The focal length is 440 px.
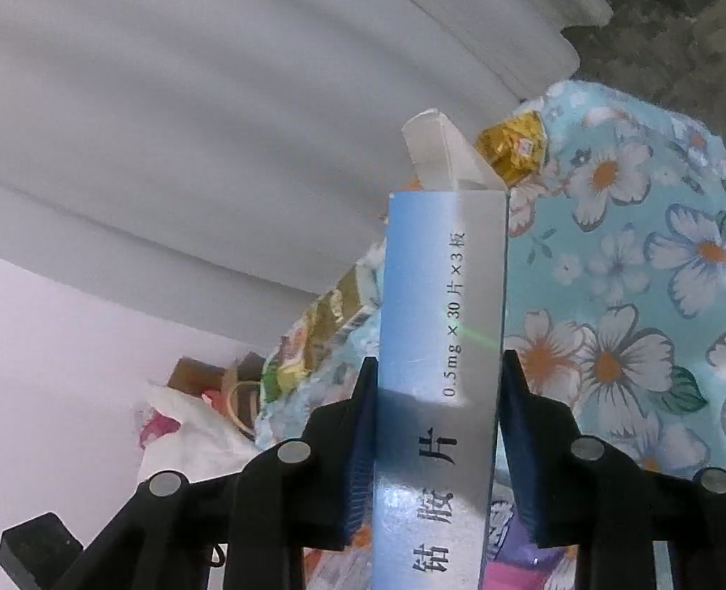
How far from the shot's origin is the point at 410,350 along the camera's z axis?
10.0cm

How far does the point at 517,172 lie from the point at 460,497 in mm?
265

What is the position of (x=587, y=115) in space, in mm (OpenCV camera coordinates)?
(160, -130, 268)

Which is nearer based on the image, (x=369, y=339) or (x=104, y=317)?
(x=369, y=339)

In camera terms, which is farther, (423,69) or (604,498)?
(423,69)

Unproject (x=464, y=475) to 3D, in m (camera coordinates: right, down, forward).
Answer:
(0.022, 0.042, 0.093)

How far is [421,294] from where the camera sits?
0.100 metres

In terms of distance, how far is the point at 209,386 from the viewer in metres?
1.292

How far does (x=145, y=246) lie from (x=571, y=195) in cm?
122.9

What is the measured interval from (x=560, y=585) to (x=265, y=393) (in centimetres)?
48.0

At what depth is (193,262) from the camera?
1.276 m

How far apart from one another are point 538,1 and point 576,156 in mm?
817

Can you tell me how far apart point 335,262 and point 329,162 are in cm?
36.5

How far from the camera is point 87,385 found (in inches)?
49.92

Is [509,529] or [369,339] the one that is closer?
[509,529]

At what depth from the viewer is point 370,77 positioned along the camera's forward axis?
896 millimetres

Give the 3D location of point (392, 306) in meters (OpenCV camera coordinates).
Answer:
(0.007, 0.003, 0.103)

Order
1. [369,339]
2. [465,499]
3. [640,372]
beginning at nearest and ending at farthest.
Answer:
[465,499] → [640,372] → [369,339]

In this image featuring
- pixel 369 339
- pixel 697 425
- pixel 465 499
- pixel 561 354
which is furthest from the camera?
pixel 369 339

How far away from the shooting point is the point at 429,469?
96 mm

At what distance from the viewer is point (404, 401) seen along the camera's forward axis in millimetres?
100

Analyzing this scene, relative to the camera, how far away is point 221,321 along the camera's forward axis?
124.0 centimetres

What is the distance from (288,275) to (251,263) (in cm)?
12.0
